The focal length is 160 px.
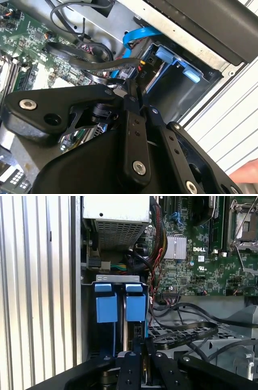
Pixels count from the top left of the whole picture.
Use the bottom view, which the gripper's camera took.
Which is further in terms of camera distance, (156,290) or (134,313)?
(156,290)

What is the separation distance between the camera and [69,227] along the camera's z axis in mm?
293

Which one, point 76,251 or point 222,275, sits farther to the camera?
point 222,275

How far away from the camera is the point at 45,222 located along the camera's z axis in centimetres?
28.6

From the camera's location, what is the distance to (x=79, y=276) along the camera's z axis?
0.475ft

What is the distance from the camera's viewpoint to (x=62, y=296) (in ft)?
0.978

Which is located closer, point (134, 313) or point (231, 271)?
point (134, 313)

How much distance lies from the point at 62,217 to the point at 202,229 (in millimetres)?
266

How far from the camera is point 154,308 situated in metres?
0.310

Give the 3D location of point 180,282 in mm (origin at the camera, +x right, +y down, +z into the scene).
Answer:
(101, -26, 313)

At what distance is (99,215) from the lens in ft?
0.473

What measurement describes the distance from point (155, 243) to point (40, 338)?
0.871 feet

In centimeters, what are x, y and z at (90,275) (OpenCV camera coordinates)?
(-4.3, -2.3, 17.9)

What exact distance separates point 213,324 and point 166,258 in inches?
6.02

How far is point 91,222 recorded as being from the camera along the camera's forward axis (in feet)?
0.498

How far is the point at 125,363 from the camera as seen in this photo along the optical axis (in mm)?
95

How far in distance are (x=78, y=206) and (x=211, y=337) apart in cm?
25.8
